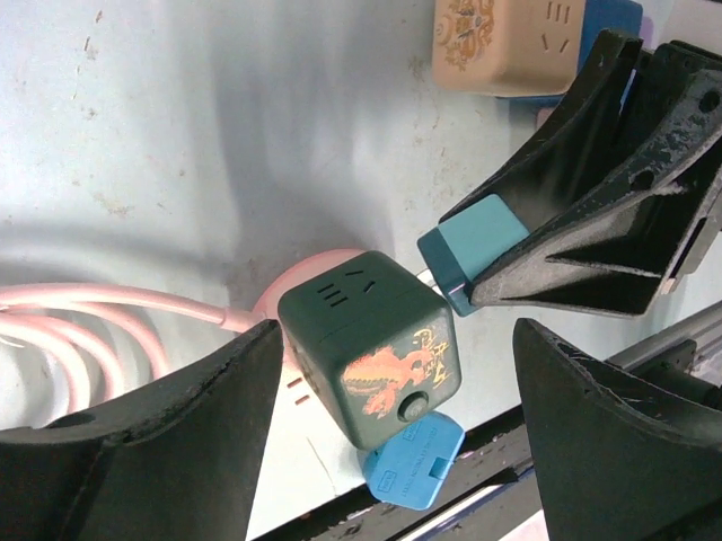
In the real scene, the spot at pixel [505, 389] and the spot at pixel [485, 418] are separated by 3.0 cm, point to point.
In the real scene, the spot at pixel [247, 34] and the spot at pixel [591, 287] are separated by 18.8 cm, point to point.
In the real scene, the spot at pixel [9, 123] and the spot at pixel [486, 193] are separated by 18.8 cm, point to point.
